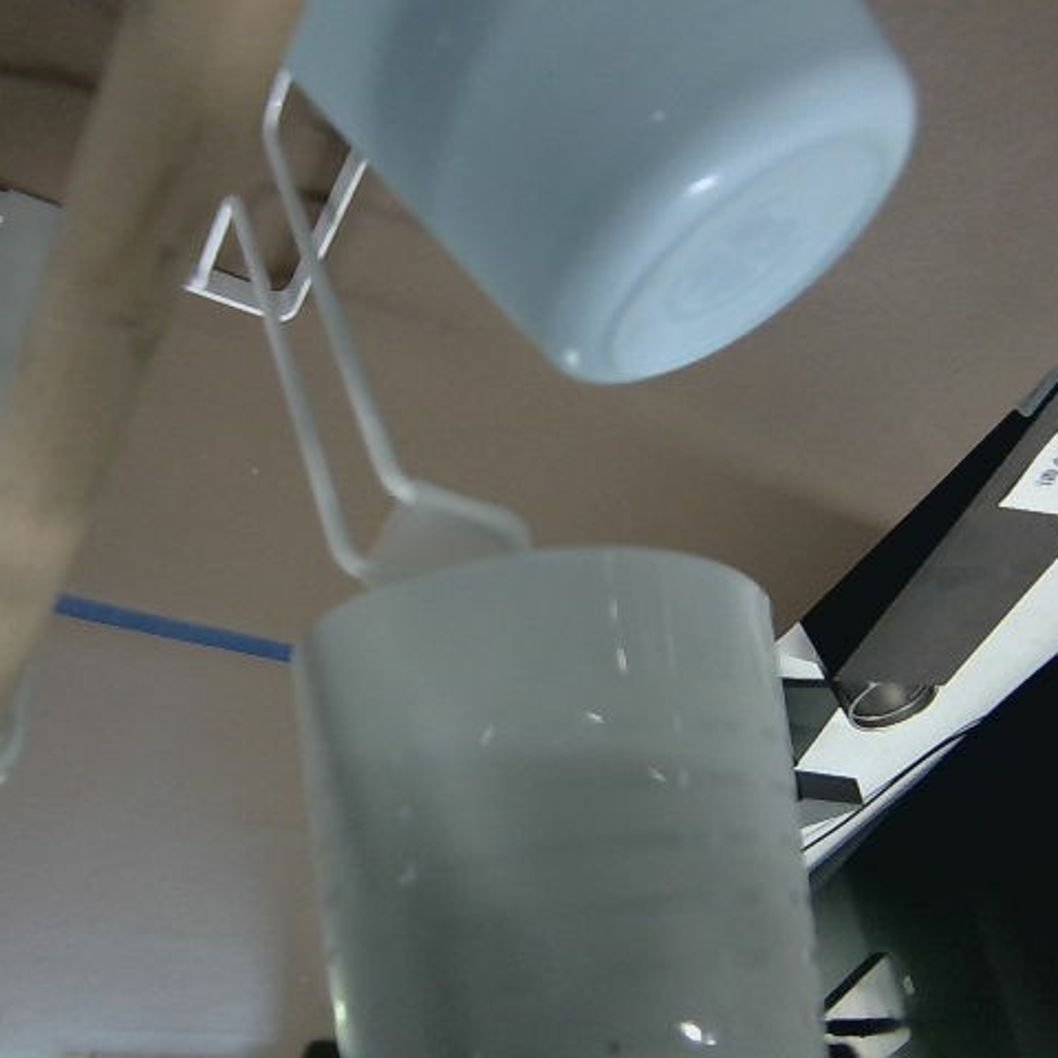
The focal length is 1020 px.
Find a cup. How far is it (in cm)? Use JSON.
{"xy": [549, 761], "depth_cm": 10.5}
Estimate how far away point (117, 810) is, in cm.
44.5
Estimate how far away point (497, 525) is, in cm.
15.7
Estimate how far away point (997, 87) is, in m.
0.296
